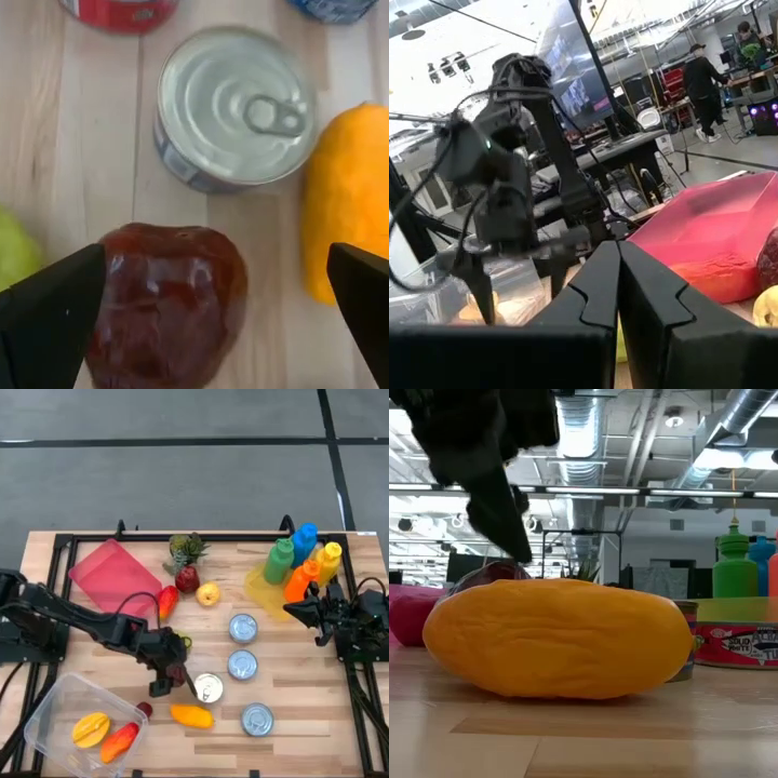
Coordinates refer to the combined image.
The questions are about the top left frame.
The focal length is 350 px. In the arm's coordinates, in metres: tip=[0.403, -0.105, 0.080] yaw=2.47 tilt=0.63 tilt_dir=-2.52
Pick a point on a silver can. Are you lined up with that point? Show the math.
Silver can: pixel (238, 108)
Spot straight below the gripper: (179, 271)
Error right in the picture: about 0.022 m
Error up in the picture: about 0.077 m
Picture right, in the arm's axes = (cos(yaw), sin(yaw)) = (cos(2.47), sin(2.47)) = (-0.783, 0.622)
Picture up, in the arm's axes = (-sin(yaw), cos(yaw)) = (-0.622, -0.783)
Move = error right * picture right + error up * picture up = 0.022 * (-0.783, 0.622) + 0.077 * (-0.622, -0.783) = (-0.065, -0.047) m
New position = tip + move = (0.403, -0.105) + (-0.065, -0.047) = (0.338, -0.152) m
Distance to move = sqrt((-0.065)^2 + (-0.047)^2) = 0.080 m
Lined up (within 0.02 m)? 0.080 >= 0.02, so no
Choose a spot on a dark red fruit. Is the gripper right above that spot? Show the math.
Dark red fruit: pixel (166, 297)
Spot straight below the gripper: (179, 271)
Error right in the picture: about -0.016 m
Error up in the picture: about -0.012 m
Picture right, in the arm's axes = (cos(yaw), sin(yaw)) = (cos(2.47), sin(2.47)) = (-0.783, 0.622)
Picture up, in the arm's axes = (-sin(yaw), cos(yaw)) = (-0.622, -0.783)
Move = error right * picture right + error up * picture up = -0.016 * (-0.783, 0.622) + (-0.012) * (-0.622, -0.783) = (0.020, -0.001) m
New position = tip + move = (0.403, -0.105) + (0.020, -0.001) = (0.423, -0.106) m
Distance to move = sqrt(0.020^2 + (-0.001)^2) = 0.02002 m
Lined up (within 0.02 m)? 0.02002 >= 0.02, so no
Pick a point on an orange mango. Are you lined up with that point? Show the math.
Orange mango: pixel (360, 195)
Spot straight below the gripper: (179, 271)
Error right in the picture: about 0.088 m
Error up in the picture: about 0.037 m
Picture right, in the arm's axes = (cos(yaw), sin(yaw)) = (cos(2.47), sin(2.47)) = (-0.783, 0.622)
Picture up, in the arm's axes = (-sin(yaw), cos(yaw)) = (-0.622, -0.783)
Move = error right * picture right + error up * picture up = 0.088 * (-0.783, 0.622) + 0.037 * (-0.622, -0.783) = (-0.092, 0.026) m
New position = tip + move = (0.403, -0.105) + (-0.092, 0.026) = (0.311, -0.079) m
Distance to move = sqrt((-0.092)^2 + 0.026^2) = 0.096 m
Lined up (within 0.02 m)? 0.096 >= 0.02, so no
